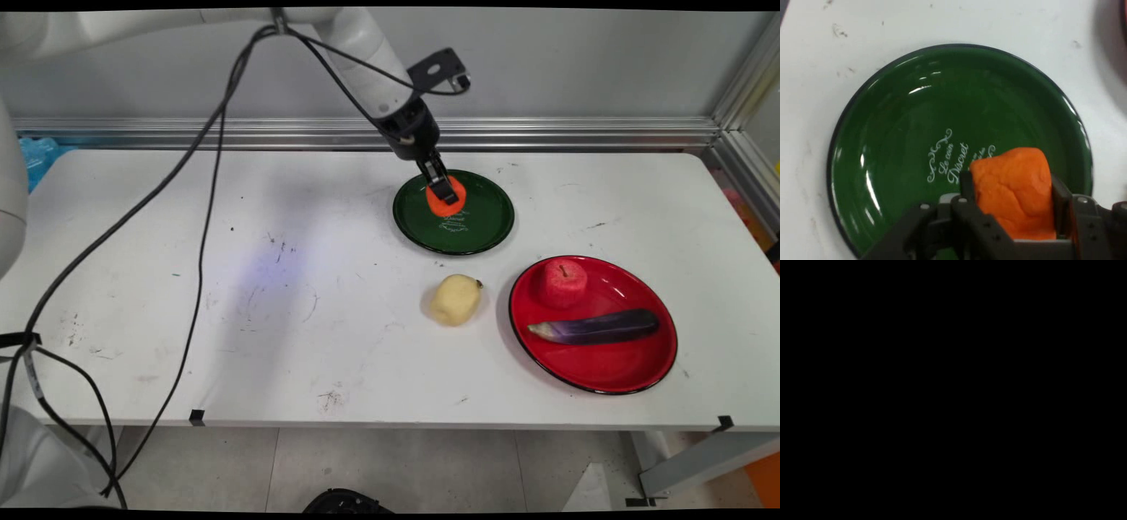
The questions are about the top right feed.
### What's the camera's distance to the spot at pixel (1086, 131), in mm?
315 mm

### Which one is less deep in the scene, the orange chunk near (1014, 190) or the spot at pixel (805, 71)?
the orange chunk near (1014, 190)

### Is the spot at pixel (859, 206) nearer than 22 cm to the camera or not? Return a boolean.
false

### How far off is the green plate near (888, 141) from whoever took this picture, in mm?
308 mm

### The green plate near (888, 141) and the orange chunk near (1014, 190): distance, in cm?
17.3 cm

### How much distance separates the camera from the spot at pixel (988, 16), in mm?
343 mm

